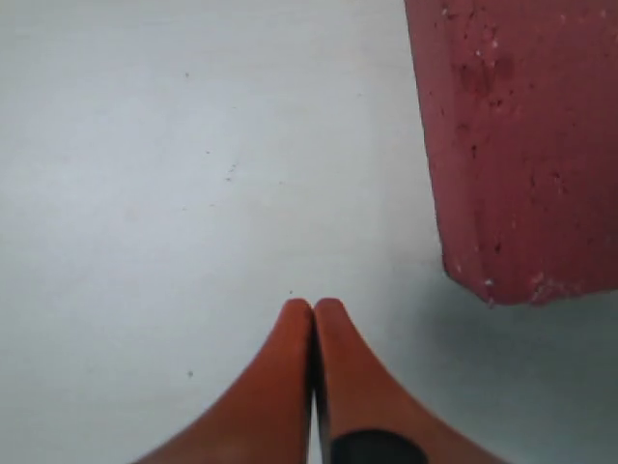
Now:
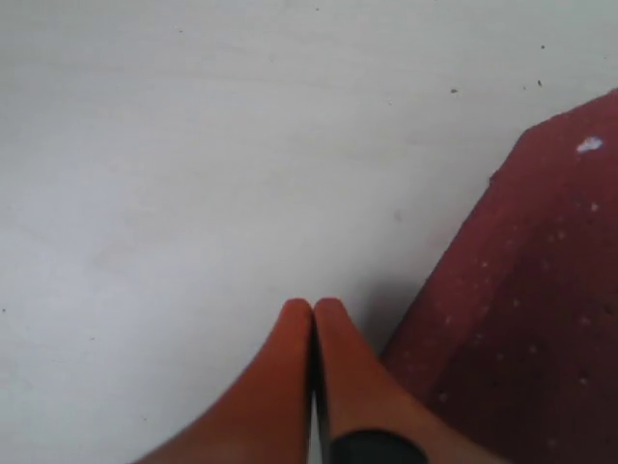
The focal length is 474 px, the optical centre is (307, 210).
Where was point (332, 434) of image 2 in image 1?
on the gripper
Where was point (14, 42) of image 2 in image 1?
out of view
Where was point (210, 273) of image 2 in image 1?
out of view
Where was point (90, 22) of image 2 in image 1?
out of view
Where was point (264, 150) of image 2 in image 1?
out of view
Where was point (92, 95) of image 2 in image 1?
out of view
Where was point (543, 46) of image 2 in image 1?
out of view
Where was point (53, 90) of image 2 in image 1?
out of view
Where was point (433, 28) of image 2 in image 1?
out of view
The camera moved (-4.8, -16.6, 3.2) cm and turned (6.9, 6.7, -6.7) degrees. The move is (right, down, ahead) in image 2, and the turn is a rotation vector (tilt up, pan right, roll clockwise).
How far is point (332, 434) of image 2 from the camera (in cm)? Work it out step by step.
Match in image 1: it moves with the camera, so can't triangulate
Depth: about 6.4 cm
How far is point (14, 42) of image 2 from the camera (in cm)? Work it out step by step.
Match in image 1: out of view, so can't triangulate
Depth: about 16.2 cm
